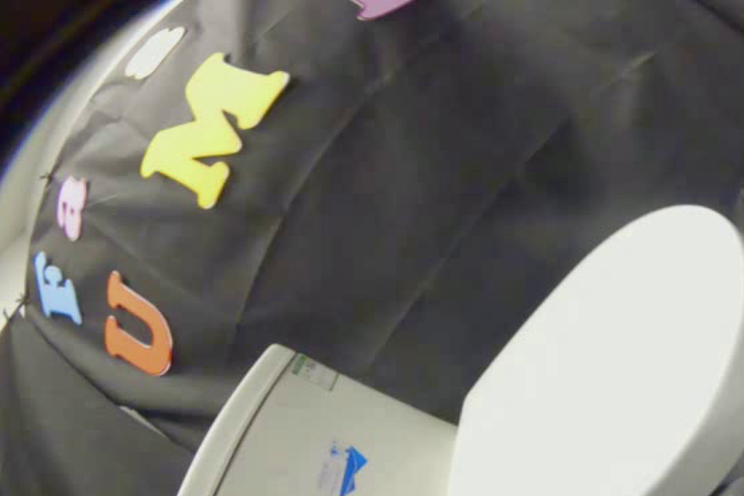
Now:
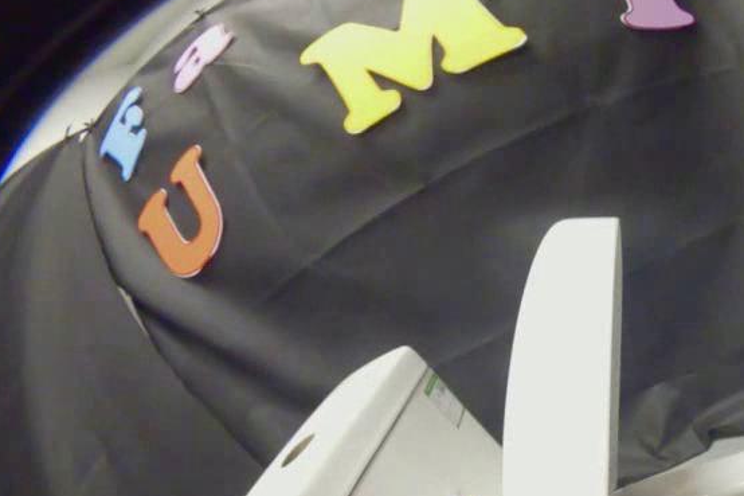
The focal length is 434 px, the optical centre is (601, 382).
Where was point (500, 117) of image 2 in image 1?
[307, 139]
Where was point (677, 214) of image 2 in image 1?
[508, 138]
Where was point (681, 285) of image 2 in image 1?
[541, 196]
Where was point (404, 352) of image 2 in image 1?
[272, 349]
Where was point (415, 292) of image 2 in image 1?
[325, 301]
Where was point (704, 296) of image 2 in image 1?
[570, 197]
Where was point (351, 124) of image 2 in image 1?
[204, 201]
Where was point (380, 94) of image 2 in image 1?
[211, 170]
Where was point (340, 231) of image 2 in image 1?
[246, 282]
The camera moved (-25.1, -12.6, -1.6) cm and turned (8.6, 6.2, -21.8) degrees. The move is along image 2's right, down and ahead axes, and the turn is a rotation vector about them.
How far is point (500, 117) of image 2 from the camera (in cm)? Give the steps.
Match in image 1: (307, 139)
Lens distortion: too large to triangulate
Estimated depth ~ 66.1 cm
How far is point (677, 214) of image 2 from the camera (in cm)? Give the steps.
Match in image 1: (508, 138)
Lens distortion: too large to triangulate
Estimated depth ~ 84.7 cm
